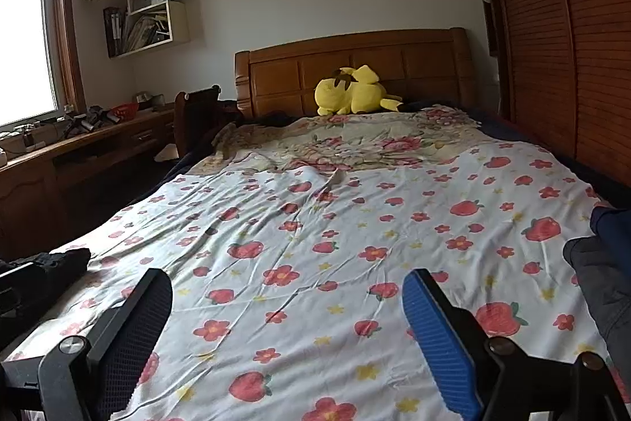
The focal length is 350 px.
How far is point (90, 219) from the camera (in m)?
1.441
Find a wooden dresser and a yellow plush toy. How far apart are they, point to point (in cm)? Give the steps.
Wooden dresser: at (59, 190), depth ≈ 127.3 cm
Yellow plush toy: at (353, 90), depth ≈ 175.7 cm
Gap in the image plane ≈ 141.6 cm
Depth gap = 175.7 - 127.3 = 48.4 cm
Straight-line distance = √(gap in the image plane² + depth gap²) = √(141.6² + 48.4²) = 149.6 cm
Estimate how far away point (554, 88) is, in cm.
95.8
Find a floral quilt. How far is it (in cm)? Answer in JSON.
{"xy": [287, 409], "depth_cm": 30.8}
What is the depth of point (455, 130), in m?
1.391
